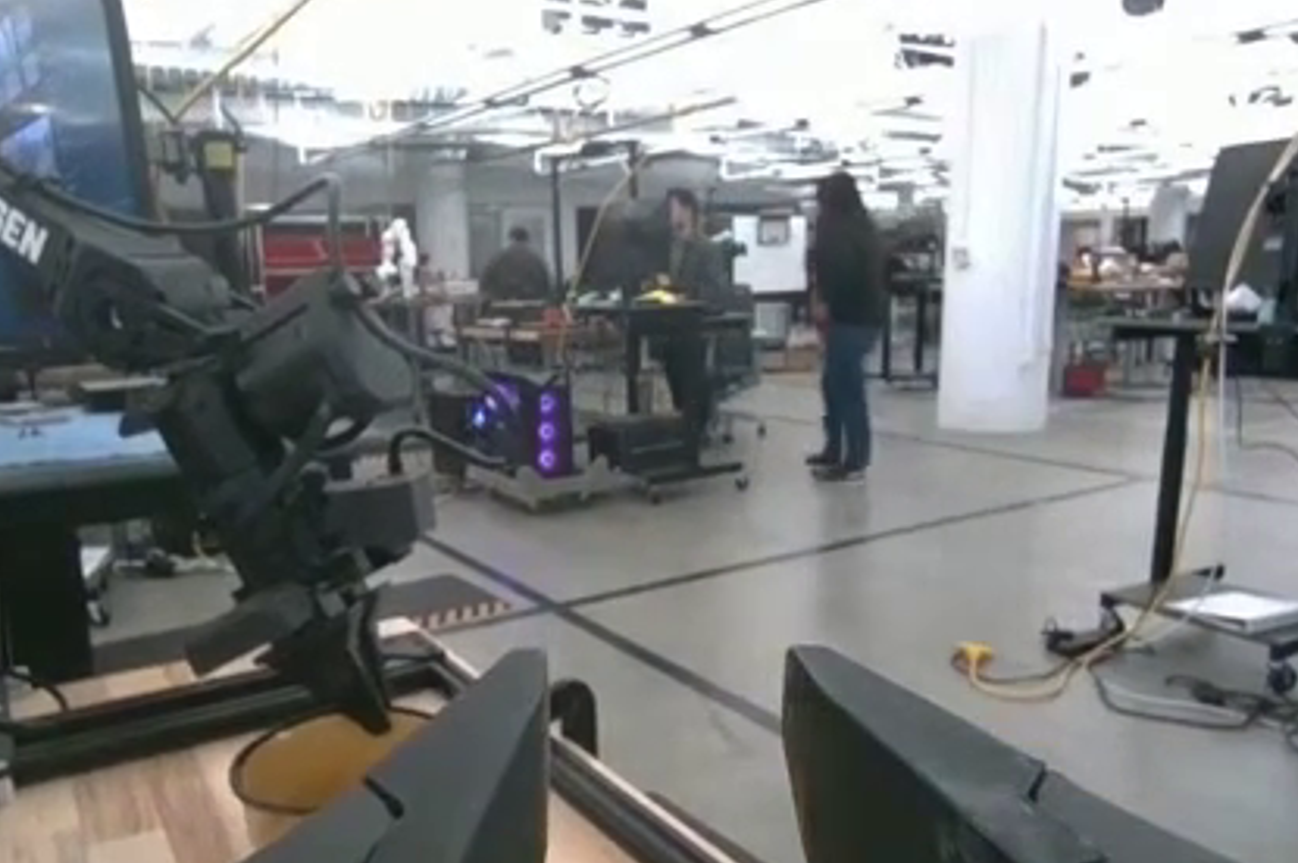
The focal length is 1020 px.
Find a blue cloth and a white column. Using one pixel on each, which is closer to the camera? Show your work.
Blue cloth: at (82, 442), depth ≈ 115.0 cm
White column: at (999, 273), depth ≈ 581.4 cm
Compare the depths: 115.0 < 581.4
Answer: blue cloth
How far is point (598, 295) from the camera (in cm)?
560.4
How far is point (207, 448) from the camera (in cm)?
51.3
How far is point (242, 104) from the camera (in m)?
5.566
